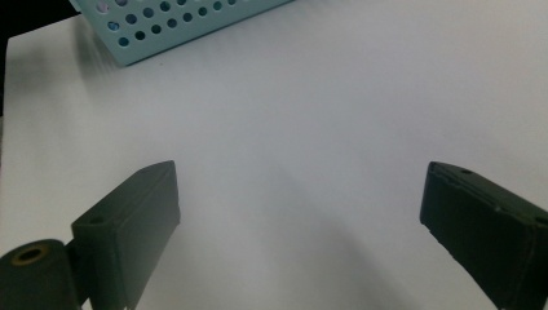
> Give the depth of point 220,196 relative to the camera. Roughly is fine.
6 in
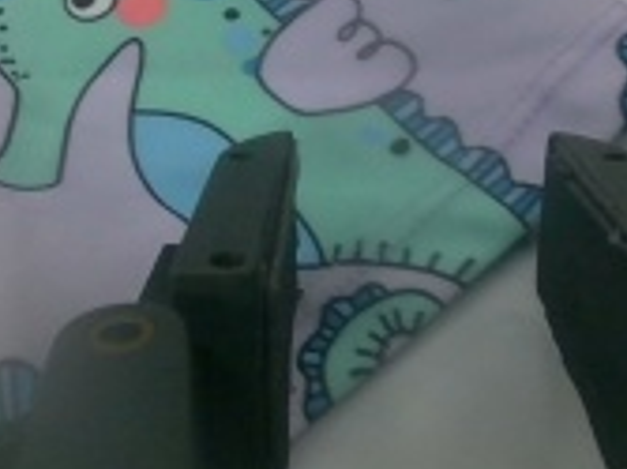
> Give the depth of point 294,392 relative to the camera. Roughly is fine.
4 in
